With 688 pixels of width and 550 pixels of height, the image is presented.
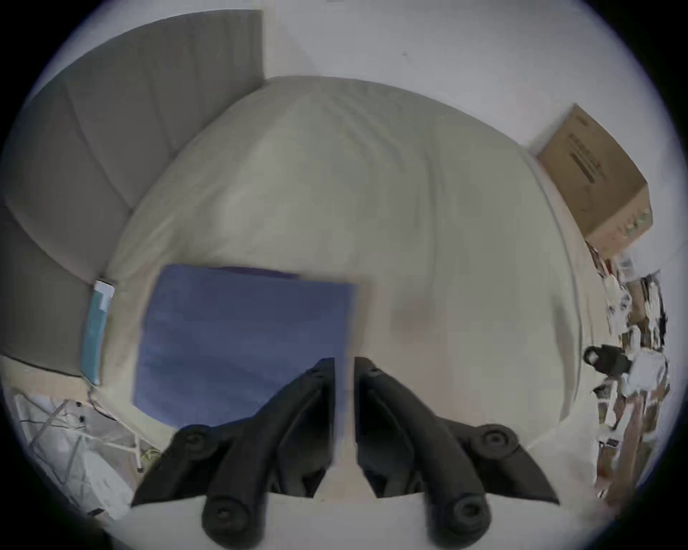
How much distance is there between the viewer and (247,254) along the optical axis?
0.720 ft

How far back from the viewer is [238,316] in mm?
177

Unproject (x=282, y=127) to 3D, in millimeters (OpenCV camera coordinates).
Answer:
(-128, -309, 338)

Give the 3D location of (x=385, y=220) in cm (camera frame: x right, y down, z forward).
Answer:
(5.7, -7.6, 26.9)

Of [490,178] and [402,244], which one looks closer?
[402,244]

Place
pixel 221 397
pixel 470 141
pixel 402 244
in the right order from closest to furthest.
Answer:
pixel 221 397 → pixel 402 244 → pixel 470 141

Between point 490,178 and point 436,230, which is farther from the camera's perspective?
point 490,178

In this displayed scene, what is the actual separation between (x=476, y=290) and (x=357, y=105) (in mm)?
545

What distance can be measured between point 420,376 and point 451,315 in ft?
0.280

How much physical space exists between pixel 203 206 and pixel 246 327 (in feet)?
0.637

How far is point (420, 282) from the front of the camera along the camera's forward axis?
9.39 inches

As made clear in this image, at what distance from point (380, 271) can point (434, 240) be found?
0.337 feet

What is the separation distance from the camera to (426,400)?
0.600 ft

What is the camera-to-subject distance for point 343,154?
1.043ft

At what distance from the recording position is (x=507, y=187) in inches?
15.95

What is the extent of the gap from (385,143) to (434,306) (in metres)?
0.337

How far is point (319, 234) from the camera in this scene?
243 mm

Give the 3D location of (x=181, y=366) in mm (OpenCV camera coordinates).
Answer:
(-163, 91, 149)

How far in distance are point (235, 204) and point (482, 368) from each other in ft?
1.296

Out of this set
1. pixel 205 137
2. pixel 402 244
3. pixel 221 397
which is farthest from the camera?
pixel 205 137

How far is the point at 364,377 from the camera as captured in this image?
87 mm

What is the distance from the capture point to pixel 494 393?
0.632ft

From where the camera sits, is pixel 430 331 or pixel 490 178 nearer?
pixel 430 331
